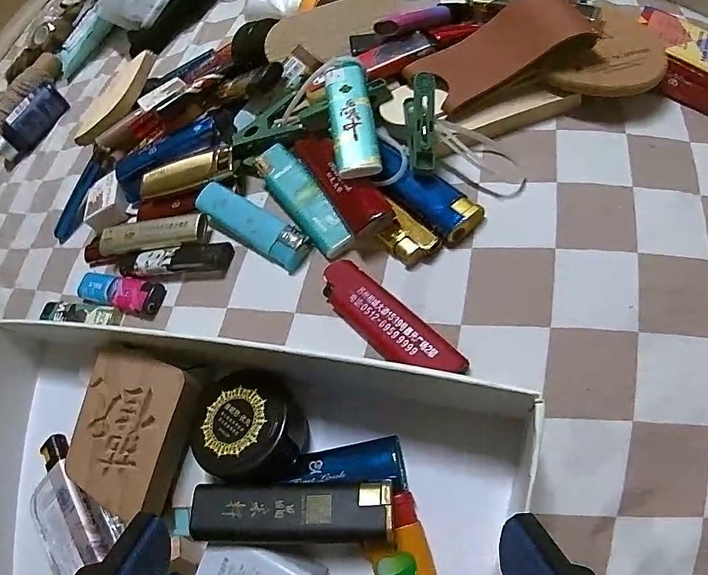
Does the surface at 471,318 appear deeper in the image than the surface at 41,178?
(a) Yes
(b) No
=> (b) No
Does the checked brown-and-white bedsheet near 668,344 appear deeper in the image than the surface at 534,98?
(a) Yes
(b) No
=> (b) No
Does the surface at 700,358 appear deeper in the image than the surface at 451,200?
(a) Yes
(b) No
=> (b) No
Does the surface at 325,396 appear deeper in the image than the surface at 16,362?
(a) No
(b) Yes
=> (a) No
